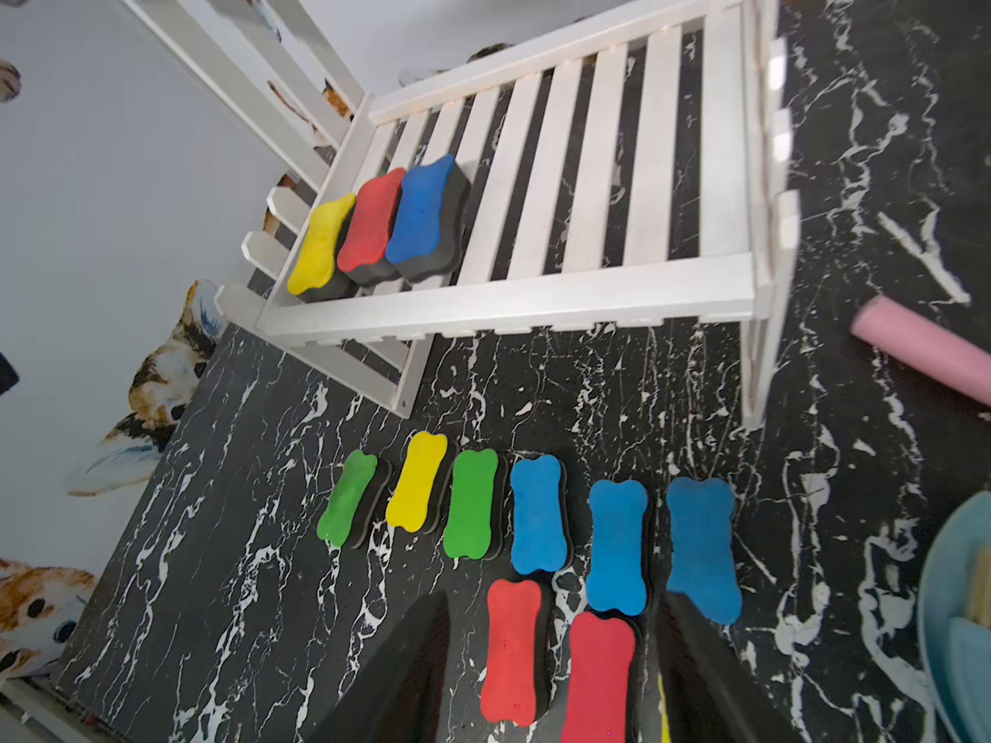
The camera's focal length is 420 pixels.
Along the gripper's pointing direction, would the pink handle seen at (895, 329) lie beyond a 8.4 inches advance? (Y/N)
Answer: N
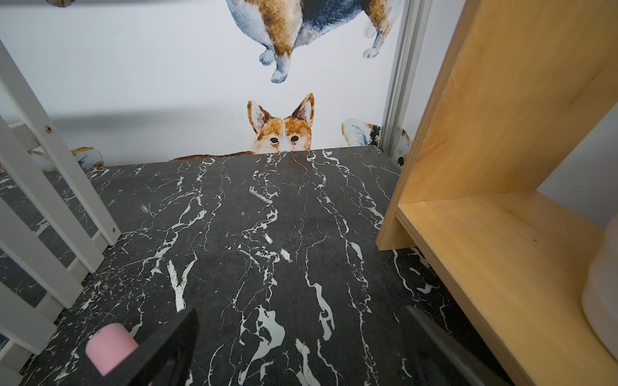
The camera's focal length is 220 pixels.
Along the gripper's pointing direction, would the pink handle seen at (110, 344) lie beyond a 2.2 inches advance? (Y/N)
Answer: N
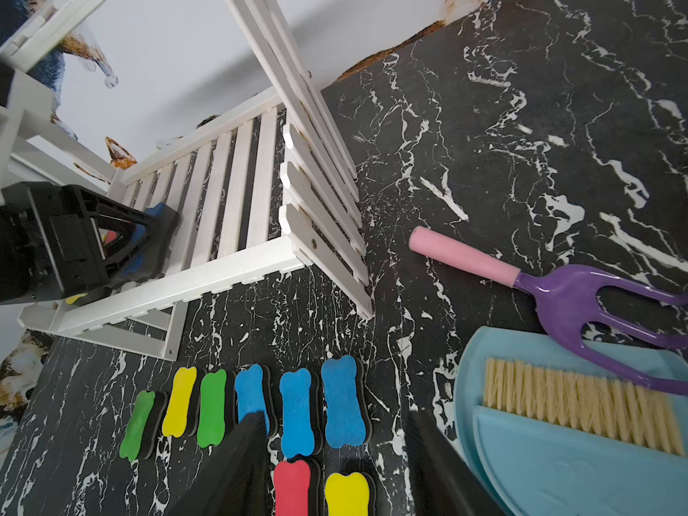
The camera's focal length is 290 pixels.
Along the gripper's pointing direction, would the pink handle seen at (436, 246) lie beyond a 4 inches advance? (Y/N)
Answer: Y
